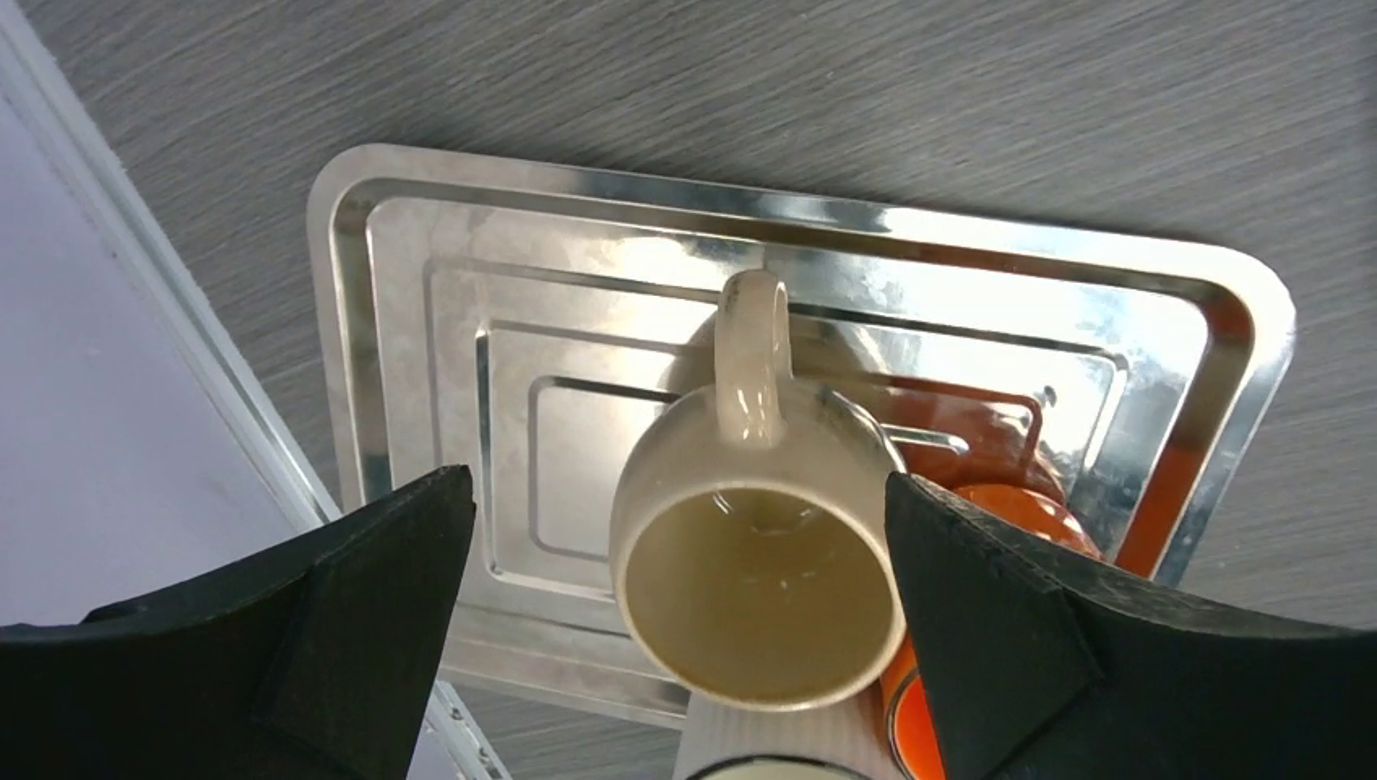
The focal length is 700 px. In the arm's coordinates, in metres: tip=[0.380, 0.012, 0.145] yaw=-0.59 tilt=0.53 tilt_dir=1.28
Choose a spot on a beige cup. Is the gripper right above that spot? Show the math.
Beige cup: pixel (752, 576)
Going straight down, the gripper lands at: (708, 394)
Error right in the picture ≈ 0.013 m
Error up in the picture ≈ -0.078 m
Picture right, in the arm's axes = (cos(yaw), sin(yaw)) = (cos(-0.59), sin(-0.59)) = (0.831, -0.556)
Picture up, in the arm's axes = (-sin(yaw), cos(yaw)) = (0.556, 0.831)
Move = error right · picture right + error up · picture up = 0.013 · (0.831, -0.556) + (-0.078) · (0.556, 0.831) = (-0.033, -0.072) m
New position = tip + move = (0.380, 0.012) + (-0.033, -0.072) = (0.347, -0.060) m
Distance to move = √((-0.033)² + (-0.072)²) = 0.079 m
Lined up (within 0.02 m)? 0.079 ≥ 0.02, so no
